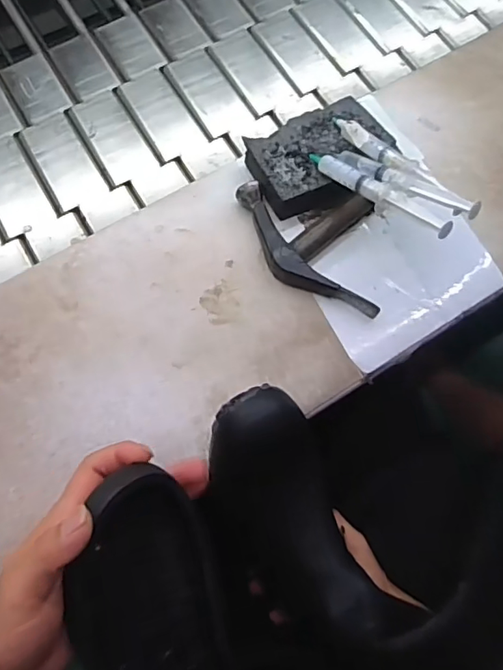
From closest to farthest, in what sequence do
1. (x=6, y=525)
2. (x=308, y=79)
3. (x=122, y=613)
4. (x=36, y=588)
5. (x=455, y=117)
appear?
(x=36, y=588)
(x=122, y=613)
(x=6, y=525)
(x=455, y=117)
(x=308, y=79)

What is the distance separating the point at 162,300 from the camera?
47.8 centimetres

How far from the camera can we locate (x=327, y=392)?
1.526 ft

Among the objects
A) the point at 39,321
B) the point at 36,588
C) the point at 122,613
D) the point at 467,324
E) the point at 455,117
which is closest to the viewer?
the point at 36,588

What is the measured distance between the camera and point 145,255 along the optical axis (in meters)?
0.49

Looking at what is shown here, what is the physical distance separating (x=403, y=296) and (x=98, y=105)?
41.7 cm

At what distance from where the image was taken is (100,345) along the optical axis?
0.47 m

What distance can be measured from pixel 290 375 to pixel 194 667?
0.23 m

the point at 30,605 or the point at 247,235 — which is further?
the point at 247,235

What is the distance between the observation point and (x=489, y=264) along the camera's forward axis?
0.51 metres

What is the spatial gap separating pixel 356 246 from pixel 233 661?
36.8 centimetres

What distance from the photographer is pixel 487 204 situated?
526 millimetres

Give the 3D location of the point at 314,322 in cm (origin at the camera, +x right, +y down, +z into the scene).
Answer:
(5.7, -1.2, 47.7)

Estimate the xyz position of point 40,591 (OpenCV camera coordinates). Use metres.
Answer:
(-0.118, 0.142, 0.292)

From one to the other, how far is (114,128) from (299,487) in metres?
0.45

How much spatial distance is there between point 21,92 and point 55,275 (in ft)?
0.95

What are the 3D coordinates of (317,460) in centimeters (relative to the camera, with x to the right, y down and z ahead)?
(5.4, 10.2, 43.2)

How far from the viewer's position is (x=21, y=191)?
57.0cm

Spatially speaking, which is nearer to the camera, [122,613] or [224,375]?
[122,613]

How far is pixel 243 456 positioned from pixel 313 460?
0.07 m

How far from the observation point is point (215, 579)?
1.319ft

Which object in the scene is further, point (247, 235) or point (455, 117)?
point (455, 117)

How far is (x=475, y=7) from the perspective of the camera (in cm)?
68.3
